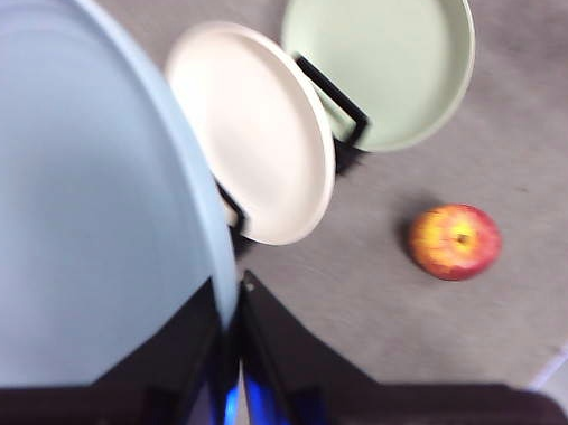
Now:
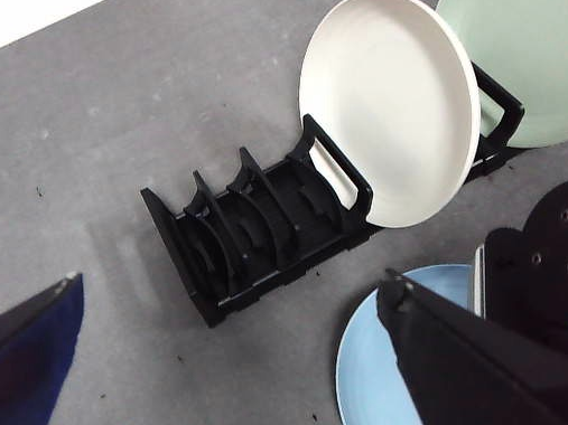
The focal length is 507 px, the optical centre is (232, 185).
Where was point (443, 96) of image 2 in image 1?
[300, 128]
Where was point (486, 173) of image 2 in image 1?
[345, 175]
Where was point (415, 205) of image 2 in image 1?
[285, 223]
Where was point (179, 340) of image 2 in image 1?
hidden
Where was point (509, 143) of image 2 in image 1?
[362, 148]
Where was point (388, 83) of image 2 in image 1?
[250, 108]
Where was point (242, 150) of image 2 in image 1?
hidden
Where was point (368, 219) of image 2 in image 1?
[250, 237]
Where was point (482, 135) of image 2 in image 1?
[338, 143]
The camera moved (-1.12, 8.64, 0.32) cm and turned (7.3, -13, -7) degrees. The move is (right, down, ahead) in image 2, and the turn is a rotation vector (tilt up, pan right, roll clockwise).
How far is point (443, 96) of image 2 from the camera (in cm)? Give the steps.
In image 1: (300, 128)
Lens distortion: small
Corrected for the turn = (300, 128) rotated by (-7.3, 13, 7) degrees = (425, 208)
Disparity in y = 208 - 96 = 112 px
Pixels from centre = 208 - 185 = 23 px
Depth = (focal length · move down - pixels from centre · move ahead) / disparity = (507 · 8.64 - 23 · 0.32) / 112 = (4380.48 - 7.36) / 112 = 4373.12 / 112 = 39.0 cm
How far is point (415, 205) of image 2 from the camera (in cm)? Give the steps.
In image 1: (285, 223)
Lens distortion: small
Corrected for the turn = (285, 223) rotated by (-7.3, 13, 7) degrees = (399, 307)
Disparity in y = 307 - 205 = 102 px
Pixels from centre = 307 - 185 = 122 px
Depth = (focal length · move down - pixels from centre · move ahead) / disparity = (507 · 8.64 - 122 · 0.32) / 102 = (4380.48 - 39.04) / 102 = 4341.44 / 102 = 42.6 cm
